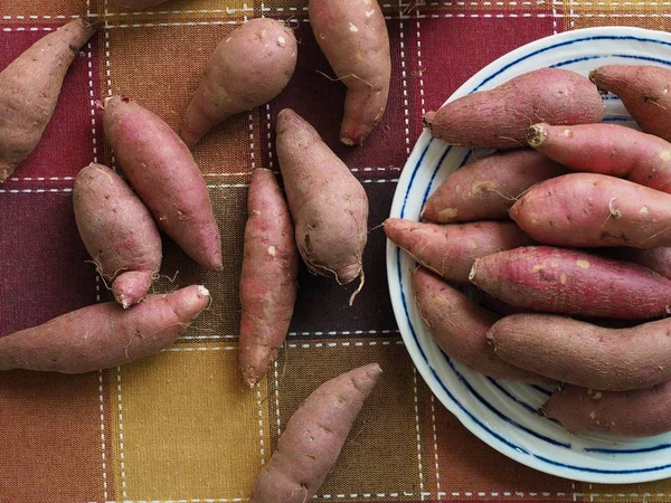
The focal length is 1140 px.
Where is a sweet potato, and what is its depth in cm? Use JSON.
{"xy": [266, 277], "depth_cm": 79.0}
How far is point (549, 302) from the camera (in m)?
0.741
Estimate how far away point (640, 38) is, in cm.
78.3
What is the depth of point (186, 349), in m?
0.821
